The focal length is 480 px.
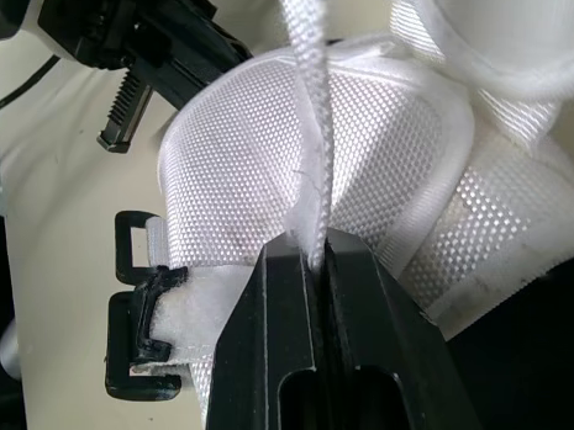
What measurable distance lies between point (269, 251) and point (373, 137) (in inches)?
1.47

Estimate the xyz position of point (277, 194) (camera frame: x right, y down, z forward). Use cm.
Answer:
(-0.2, -0.5, 11.8)

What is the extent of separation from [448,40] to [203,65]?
0.313ft

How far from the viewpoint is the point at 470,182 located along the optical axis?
99 mm

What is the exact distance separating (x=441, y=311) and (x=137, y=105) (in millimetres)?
164

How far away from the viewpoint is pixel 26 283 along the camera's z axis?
258 millimetres

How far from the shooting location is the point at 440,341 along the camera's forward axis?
6.8 cm

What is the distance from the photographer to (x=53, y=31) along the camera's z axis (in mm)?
170

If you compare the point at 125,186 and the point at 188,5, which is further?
the point at 125,186

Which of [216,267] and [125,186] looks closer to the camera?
[216,267]

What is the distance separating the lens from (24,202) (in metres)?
0.29

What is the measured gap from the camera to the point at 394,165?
0.11m

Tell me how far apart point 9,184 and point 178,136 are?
231 mm

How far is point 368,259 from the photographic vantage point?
0.09 metres

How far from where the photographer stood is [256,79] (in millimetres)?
138

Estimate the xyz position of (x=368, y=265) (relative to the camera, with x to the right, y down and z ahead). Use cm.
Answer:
(1.4, 0.9, 8.4)

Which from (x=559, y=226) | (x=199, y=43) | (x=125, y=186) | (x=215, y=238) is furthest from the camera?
(x=125, y=186)

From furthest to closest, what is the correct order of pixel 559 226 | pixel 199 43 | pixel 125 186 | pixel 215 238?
pixel 125 186 > pixel 199 43 > pixel 215 238 > pixel 559 226

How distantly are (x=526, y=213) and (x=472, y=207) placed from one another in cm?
1.0

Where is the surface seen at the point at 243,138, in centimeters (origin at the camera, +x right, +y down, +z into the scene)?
(-1.2, -2.1, 13.2)

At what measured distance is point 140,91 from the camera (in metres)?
0.20

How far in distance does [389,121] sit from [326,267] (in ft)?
0.14

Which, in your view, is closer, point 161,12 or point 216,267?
point 216,267
